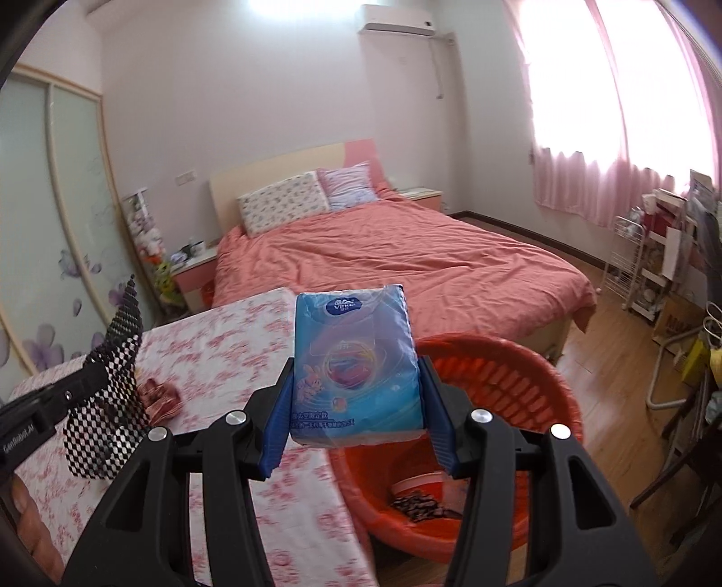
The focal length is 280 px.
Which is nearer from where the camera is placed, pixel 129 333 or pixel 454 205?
pixel 129 333

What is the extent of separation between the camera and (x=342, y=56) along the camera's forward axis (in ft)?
6.039

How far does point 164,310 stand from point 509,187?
11.385 ft

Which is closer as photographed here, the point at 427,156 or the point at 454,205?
the point at 427,156

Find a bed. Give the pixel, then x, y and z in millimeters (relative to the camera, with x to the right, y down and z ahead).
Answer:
(406,262), at (199, -139, 1165)

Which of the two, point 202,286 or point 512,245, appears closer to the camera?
point 512,245

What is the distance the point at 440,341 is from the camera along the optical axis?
354 mm

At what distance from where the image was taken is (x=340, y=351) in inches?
4.37

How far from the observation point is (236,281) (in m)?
1.310

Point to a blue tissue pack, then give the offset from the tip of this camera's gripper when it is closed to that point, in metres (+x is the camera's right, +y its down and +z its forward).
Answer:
[354, 361], offset (-0.003, -0.010, -0.021)

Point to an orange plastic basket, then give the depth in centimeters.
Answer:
(519, 375), 31.2 centimeters

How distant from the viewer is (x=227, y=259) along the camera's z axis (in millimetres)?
1576

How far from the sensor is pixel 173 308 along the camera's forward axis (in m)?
2.046

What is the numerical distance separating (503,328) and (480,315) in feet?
0.256

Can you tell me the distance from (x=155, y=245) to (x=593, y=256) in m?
3.588

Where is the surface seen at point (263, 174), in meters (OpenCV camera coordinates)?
(-0.781, -0.975, 2.012)

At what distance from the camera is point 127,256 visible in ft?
5.575

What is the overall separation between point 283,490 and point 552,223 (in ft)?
8.777

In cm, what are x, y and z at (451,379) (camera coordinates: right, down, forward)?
(13.6, 12.4, 38.2)

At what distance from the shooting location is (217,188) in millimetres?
1912
